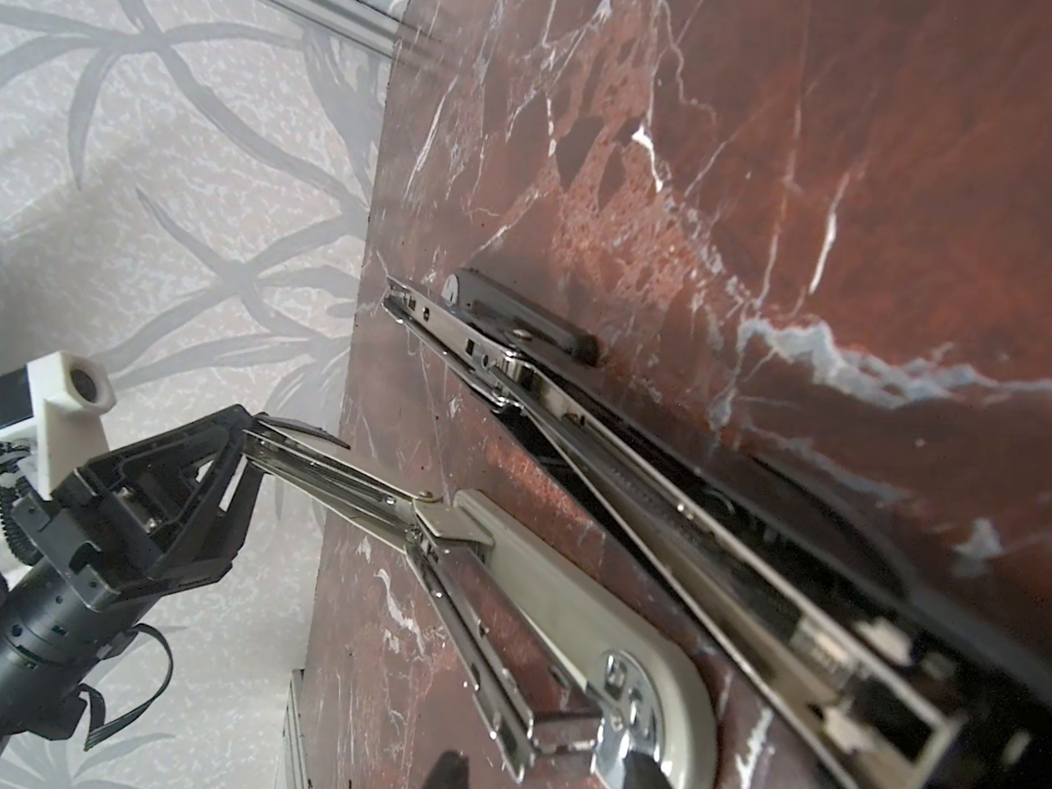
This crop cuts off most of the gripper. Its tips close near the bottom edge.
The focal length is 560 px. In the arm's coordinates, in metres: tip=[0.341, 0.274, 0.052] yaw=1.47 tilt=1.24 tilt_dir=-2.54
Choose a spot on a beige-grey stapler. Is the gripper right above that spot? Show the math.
Beige-grey stapler: at (538, 578)
Going straight down, the gripper lands at: (687, 760)
Gap right in the picture ≈ -0.055 m
Gap up in the picture ≈ 0.040 m
Picture right, in the arm's axes = (cos(yaw), sin(yaw)) = (cos(1.47), sin(1.47)) = (0.101, 0.995)
Picture up, in the arm's axes = (-sin(yaw), cos(yaw)) = (-0.995, 0.101)
Move = gap right * picture right + gap up * picture up = -0.055 * (0.101, 0.995) + 0.040 * (-0.995, 0.101) = (-0.045, -0.051) m
Goal = tip + move = (0.341, 0.274) + (-0.045, -0.051) = (0.296, 0.223) m
Distance to move = sqrt((-0.045)^2 + (-0.051)^2) = 0.068 m
Lined up (within 0.02 m)? 0.068 >= 0.02, so no
